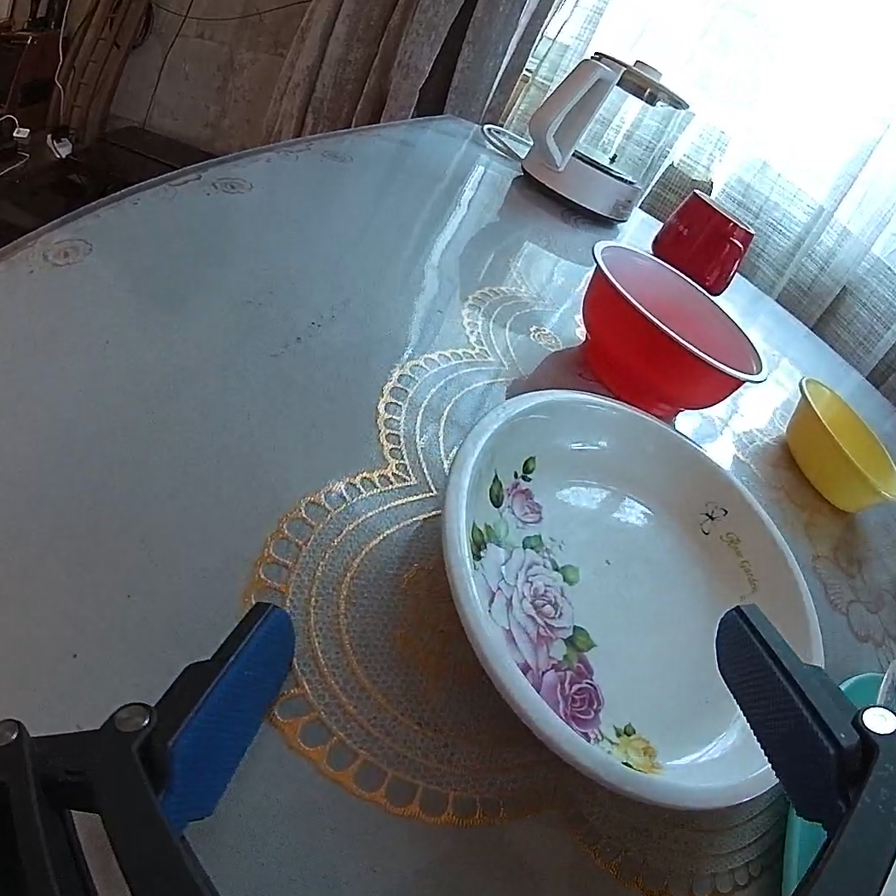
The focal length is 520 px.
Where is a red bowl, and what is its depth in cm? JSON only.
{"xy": [661, 345], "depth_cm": 22.7}
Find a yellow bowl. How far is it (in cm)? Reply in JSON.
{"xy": [841, 456], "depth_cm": 28.6}
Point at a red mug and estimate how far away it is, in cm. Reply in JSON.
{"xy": [700, 241], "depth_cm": 45.3}
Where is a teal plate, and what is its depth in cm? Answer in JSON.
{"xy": [804, 841], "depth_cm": 11.7}
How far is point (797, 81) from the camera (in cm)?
65.7
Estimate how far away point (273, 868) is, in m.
0.078
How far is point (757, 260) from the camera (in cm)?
88.5
